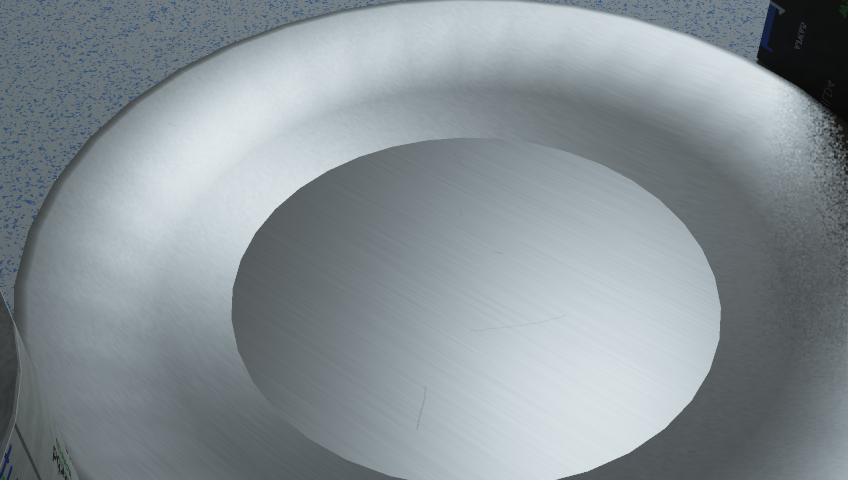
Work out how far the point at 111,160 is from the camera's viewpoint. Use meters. About 0.265 meters.
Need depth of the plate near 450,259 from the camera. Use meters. About 0.262 meters.
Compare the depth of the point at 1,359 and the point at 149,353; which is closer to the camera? The point at 1,359.
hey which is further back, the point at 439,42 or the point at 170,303 The point at 439,42.
